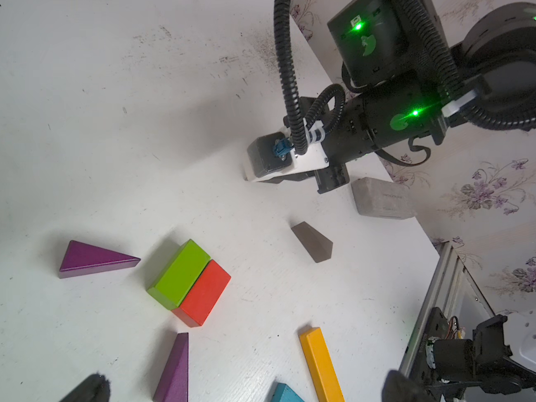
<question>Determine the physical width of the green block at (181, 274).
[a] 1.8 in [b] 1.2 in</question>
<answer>b</answer>
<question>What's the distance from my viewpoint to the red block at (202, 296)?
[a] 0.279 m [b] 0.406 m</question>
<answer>a</answer>
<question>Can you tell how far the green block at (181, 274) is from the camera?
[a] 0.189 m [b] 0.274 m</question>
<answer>b</answer>
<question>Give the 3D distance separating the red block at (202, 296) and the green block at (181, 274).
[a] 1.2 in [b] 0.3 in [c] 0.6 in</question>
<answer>a</answer>
